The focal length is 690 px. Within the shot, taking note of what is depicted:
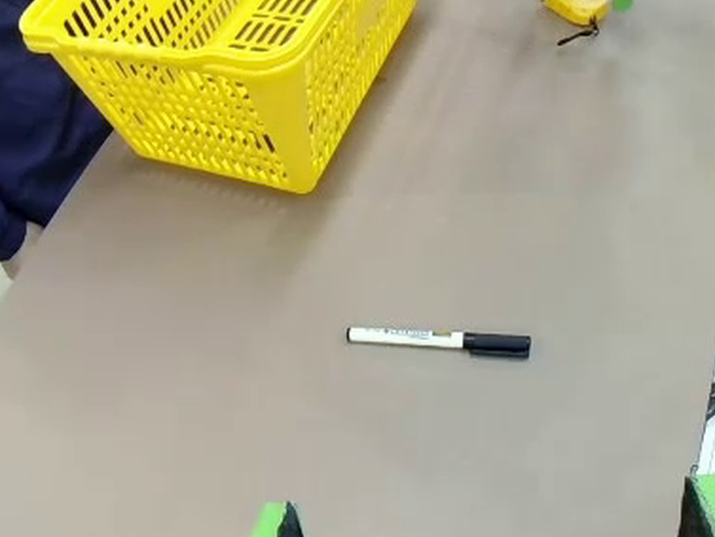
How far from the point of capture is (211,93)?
1.551ft

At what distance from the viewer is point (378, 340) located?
513 millimetres

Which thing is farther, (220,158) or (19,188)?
(19,188)

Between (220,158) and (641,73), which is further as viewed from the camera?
(641,73)

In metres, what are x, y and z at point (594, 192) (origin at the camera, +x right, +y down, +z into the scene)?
(0.202, -0.067, 0.563)

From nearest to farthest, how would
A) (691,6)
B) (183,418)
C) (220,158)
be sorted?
1. (183,418)
2. (220,158)
3. (691,6)

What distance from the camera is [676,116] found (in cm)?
59.8

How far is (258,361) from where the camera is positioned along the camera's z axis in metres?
0.519

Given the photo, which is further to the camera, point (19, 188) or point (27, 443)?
point (19, 188)

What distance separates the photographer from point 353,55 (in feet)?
1.816

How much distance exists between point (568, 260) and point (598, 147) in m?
0.129

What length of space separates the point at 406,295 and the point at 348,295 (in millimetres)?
46

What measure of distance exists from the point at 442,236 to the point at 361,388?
14.5cm

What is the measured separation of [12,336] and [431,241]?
37.8 cm

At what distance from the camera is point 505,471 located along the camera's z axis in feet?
1.480

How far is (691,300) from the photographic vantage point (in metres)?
0.498

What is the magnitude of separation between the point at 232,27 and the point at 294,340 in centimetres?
38.6

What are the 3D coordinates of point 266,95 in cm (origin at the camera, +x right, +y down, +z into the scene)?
(-6.3, -11.6, 45.1)

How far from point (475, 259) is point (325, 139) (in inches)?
6.22

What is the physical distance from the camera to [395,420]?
1.580 feet

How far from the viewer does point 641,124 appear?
0.598m

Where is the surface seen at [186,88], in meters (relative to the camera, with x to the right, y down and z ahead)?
(-0.125, -0.129, 0.476)

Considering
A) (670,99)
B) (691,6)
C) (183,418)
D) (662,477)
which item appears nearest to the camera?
(662,477)
